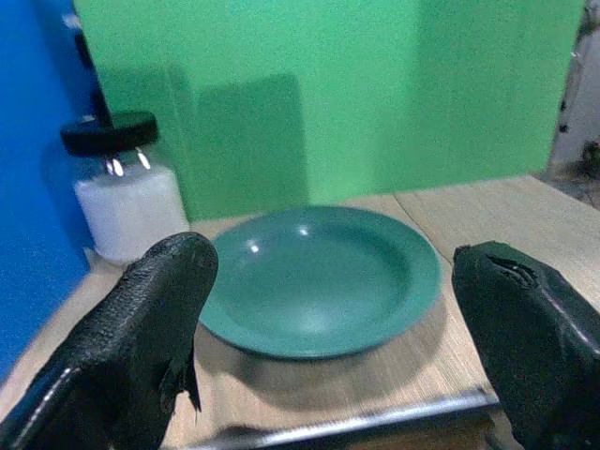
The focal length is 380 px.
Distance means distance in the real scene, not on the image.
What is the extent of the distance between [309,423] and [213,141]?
1.118ft

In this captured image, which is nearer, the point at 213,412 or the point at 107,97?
the point at 213,412

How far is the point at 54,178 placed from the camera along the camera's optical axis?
38.5cm

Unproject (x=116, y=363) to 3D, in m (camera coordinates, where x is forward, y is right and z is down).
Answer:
(0.058, -0.029, 0.021)

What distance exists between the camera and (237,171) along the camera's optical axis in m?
0.486

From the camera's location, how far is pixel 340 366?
0.272 m

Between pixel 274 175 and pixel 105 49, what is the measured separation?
0.762ft

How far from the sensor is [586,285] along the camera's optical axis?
0.322m

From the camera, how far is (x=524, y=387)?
7.1cm

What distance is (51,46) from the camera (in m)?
0.414

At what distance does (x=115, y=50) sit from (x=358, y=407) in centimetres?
42.1

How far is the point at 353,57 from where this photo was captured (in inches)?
17.49

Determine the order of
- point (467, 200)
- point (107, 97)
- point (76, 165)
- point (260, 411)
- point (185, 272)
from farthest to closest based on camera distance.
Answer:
point (467, 200)
point (107, 97)
point (76, 165)
point (260, 411)
point (185, 272)

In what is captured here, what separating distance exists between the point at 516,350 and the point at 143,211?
15.09 inches

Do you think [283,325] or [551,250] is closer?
[283,325]

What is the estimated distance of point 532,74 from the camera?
0.481 m

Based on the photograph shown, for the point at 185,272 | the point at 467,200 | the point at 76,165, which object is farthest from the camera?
the point at 467,200

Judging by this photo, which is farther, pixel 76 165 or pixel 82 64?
pixel 82 64

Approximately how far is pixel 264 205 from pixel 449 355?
31.0 centimetres

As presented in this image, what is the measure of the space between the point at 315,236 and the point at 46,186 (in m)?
0.273

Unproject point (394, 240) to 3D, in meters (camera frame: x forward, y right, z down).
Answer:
(0.376, 0.089, 0.016)

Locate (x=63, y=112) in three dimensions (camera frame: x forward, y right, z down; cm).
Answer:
(41.5, -26.2, -12.2)

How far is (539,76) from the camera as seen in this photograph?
0.484 m
